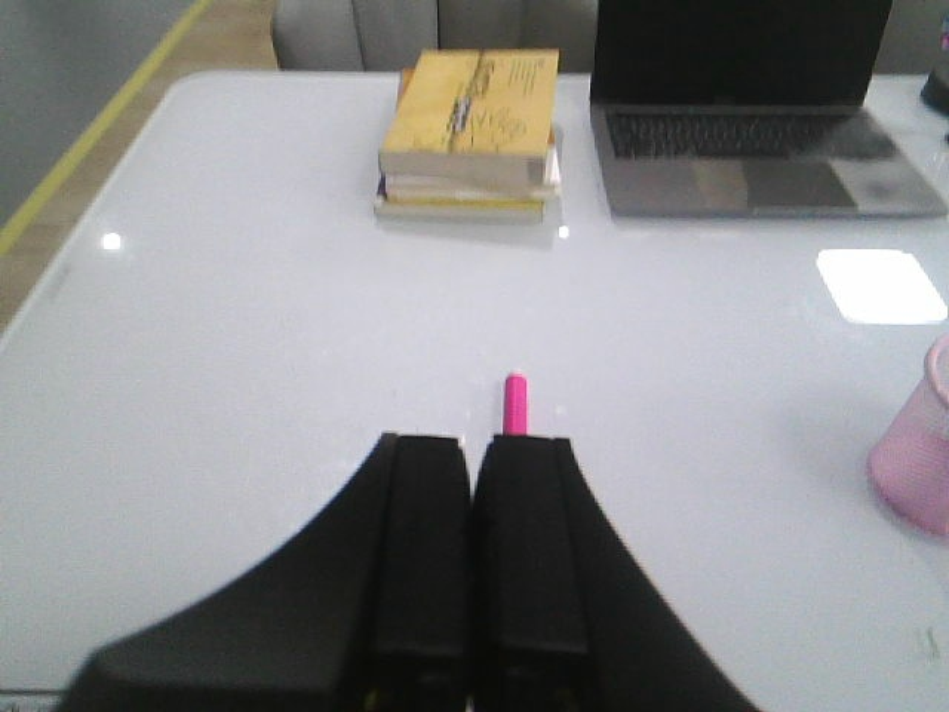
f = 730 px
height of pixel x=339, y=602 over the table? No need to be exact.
It's 13 in up.
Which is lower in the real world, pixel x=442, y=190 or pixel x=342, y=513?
It's pixel x=442, y=190.
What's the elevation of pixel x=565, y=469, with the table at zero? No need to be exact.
Its height is 12 in.
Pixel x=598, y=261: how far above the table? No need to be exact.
Its height is 0 in.
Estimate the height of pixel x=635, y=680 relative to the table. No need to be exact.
Its height is 13 in.
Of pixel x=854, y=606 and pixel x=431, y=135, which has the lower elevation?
Pixel x=854, y=606 is lower.
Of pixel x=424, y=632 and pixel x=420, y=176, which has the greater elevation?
Pixel x=424, y=632 is higher.
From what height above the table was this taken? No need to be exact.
It's 15 in up.
